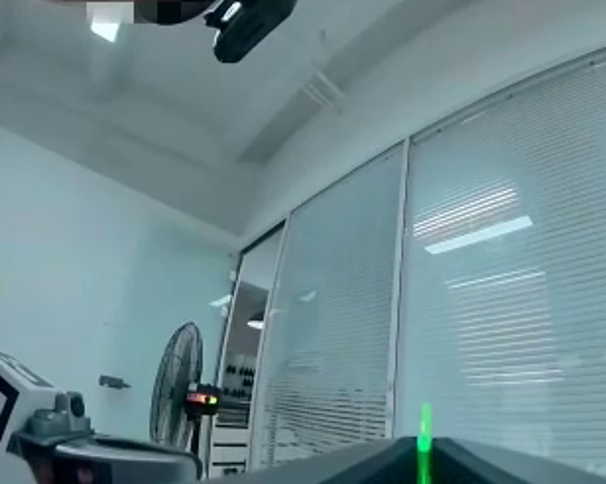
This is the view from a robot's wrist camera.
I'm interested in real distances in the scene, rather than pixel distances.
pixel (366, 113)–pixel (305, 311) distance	1.31 meters
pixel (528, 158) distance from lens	0.81 meters
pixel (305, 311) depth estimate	1.49 meters
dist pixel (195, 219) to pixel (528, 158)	2.60 meters
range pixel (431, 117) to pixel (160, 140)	2.59 meters
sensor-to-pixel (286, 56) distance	2.34 meters
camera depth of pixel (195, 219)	2.80 meters
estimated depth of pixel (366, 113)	1.90 meters
